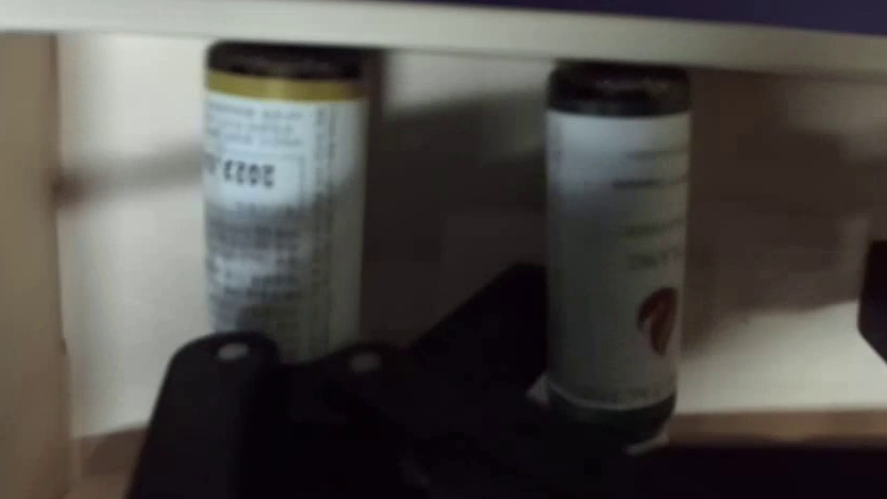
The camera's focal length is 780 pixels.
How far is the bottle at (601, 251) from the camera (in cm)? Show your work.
Real size ≈ 2.4 cm
Opposite edges: (548, 250), (685, 255)
Apparent size = sqrt((685 - 548)^2 + (255 - 250)^2) = 137 px
Depth = focal length * real size / apparent size = 780 * 2.4 / 137 = 13.7 cm
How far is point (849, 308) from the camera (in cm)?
17.6
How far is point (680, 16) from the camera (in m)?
0.15
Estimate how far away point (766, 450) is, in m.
0.10
